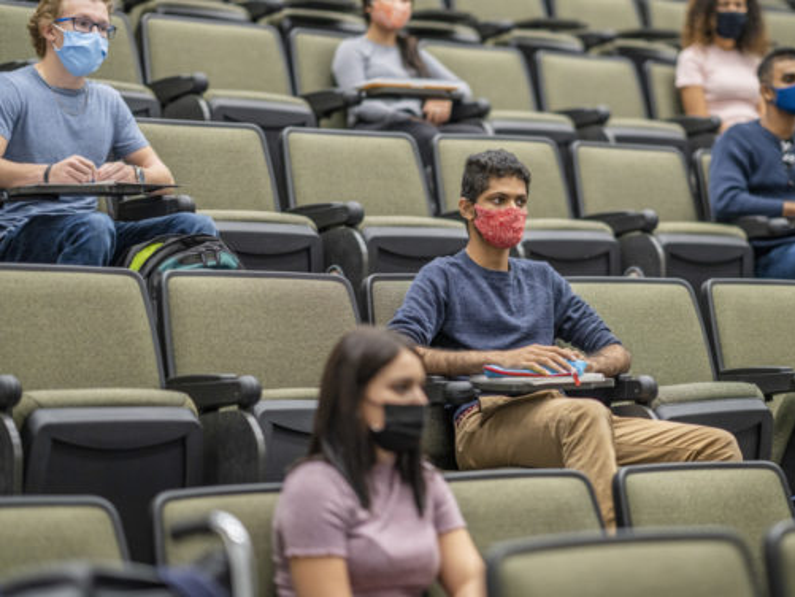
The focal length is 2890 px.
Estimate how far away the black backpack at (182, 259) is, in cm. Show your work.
Endpoints: (128, 269), (221, 239)
Physical size ~ 26.3 cm
Size in the image = sqrt((221 - 128)**2 + (269 - 239)**2) = 98 px
Distance = focal length * physical size / size in the image = 2890 * 26.3 / 98 = 775.6 cm
